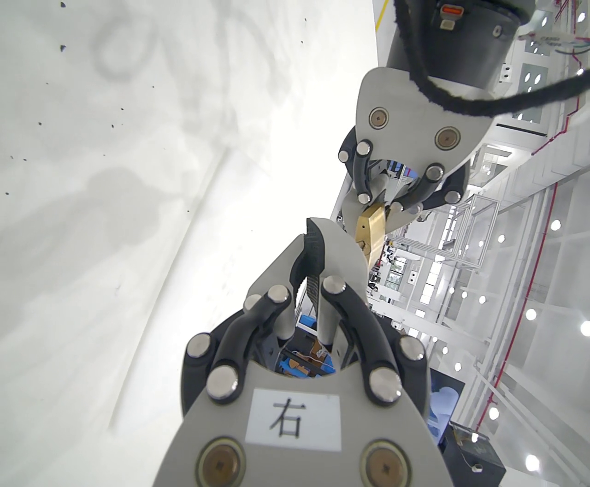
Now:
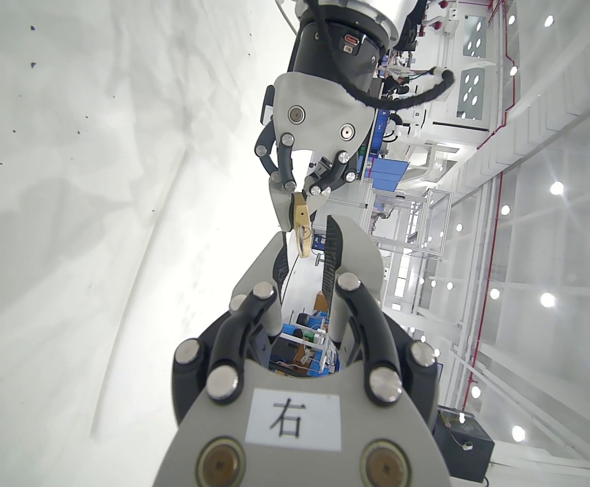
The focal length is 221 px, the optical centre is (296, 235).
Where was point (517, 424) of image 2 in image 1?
[532, 453]
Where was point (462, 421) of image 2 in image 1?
[473, 441]
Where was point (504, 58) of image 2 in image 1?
[570, 58]
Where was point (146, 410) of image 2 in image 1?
[165, 404]
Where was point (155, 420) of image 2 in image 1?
[173, 413]
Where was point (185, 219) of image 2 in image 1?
[219, 219]
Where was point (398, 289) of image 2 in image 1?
[425, 296]
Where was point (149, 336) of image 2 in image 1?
[174, 335]
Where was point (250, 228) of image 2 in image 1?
[283, 228]
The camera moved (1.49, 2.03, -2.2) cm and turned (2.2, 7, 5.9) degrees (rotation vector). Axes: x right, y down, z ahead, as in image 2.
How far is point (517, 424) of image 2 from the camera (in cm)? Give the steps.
Match in image 1: (532, 453)
Lens distortion: too large to triangulate
Estimated depth ≈ 379.2 cm
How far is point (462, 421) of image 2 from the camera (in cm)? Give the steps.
Match in image 1: (473, 441)
Lens distortion: too large to triangulate
Estimated depth ≈ 265.8 cm
